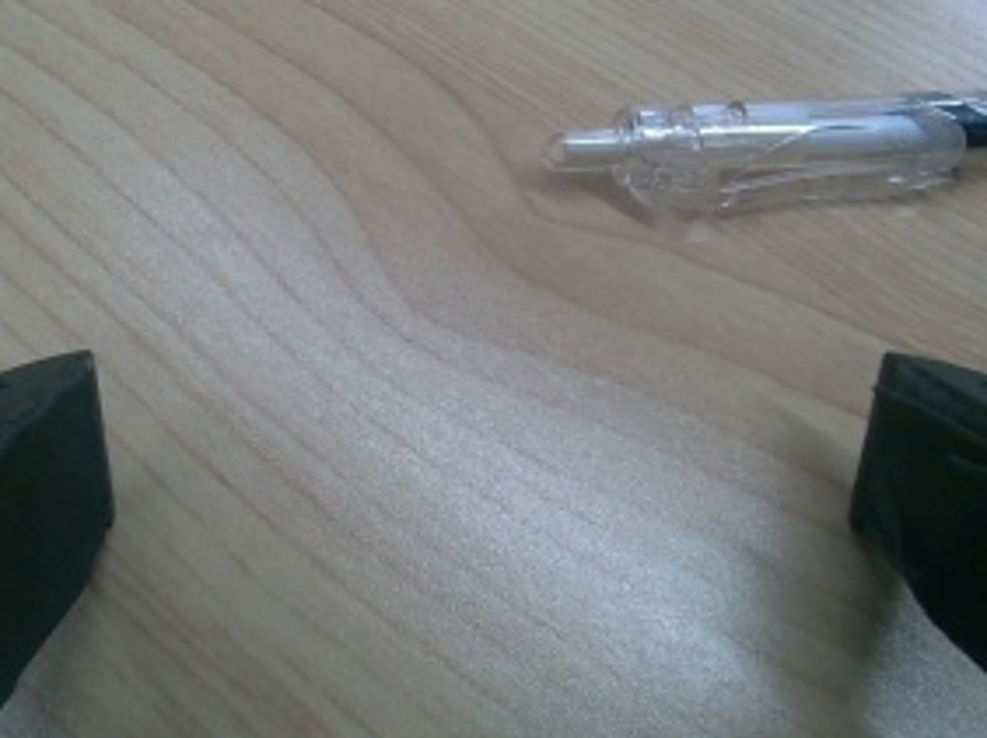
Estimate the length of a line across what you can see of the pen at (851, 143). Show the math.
True size ≈ 1.5 cm
Edge pixels: (849, 99), (854, 196)
Size in the image = √((854 − 849)² + (196 − 99)²) = 97 px
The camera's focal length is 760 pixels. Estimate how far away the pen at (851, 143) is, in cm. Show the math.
Distance from the camera = focal length × true size / size in the image = 760 × 1.5 / 97 = 11.8 cm
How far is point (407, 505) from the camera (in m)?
0.096
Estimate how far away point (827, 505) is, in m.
0.096
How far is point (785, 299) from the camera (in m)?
0.109
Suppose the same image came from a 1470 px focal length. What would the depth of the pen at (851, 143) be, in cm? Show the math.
Distance from the camera = focal length × true size / size in the image = 1470 × 1.5 / 97 = 22.7 cm
